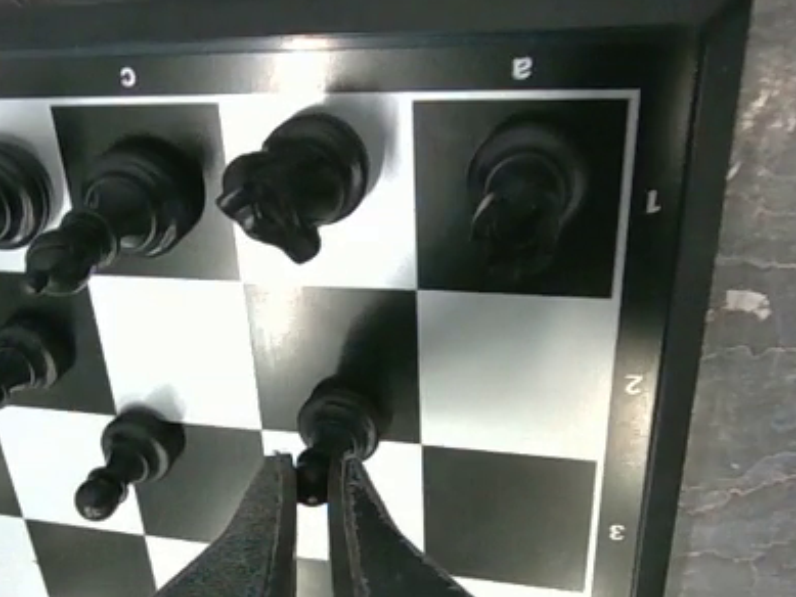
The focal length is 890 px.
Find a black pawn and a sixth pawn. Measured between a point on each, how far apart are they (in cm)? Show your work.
Black pawn: at (336, 418), depth ~ 16.0 cm
Sixth pawn: at (127, 452), depth ~ 17.4 cm
Gap in the image plane ~ 4.2 cm
Depth gap = 17.4 - 16.0 = 1.4 cm
Straight-line distance = sqrt(gap in the image plane**2 + depth gap**2) = sqrt(4.2**2 + 1.4**2) = 4.4 cm
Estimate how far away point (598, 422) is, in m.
0.152
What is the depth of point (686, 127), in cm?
12.5
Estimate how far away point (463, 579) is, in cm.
17.8
